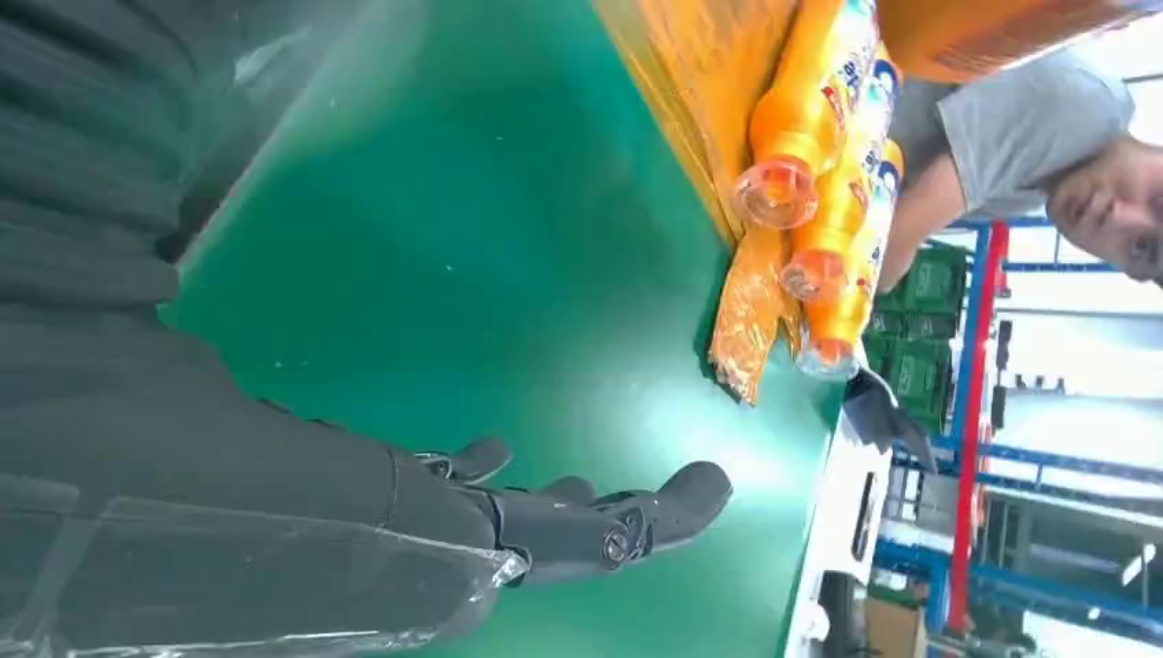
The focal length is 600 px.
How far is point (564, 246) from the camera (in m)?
0.327
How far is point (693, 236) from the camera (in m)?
0.454
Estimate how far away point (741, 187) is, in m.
0.479
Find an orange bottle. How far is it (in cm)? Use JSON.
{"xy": [813, 277], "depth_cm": 55.5}
